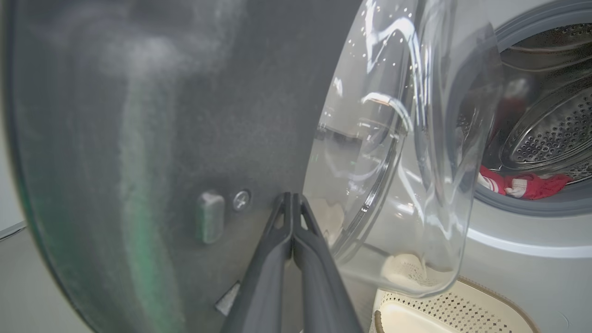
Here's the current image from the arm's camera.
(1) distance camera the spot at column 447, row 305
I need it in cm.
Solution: 50.0cm
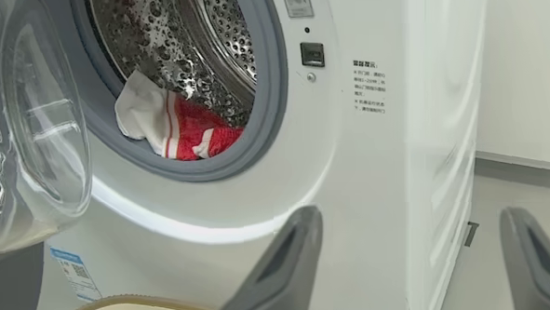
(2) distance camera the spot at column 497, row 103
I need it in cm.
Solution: 92.7cm
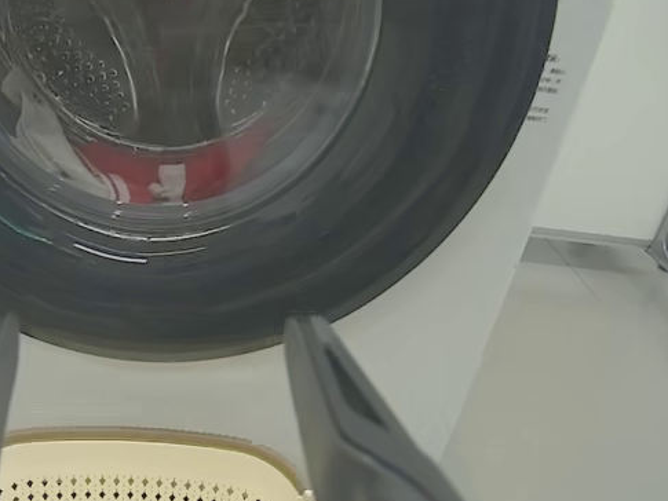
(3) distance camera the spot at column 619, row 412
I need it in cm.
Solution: 98.7cm
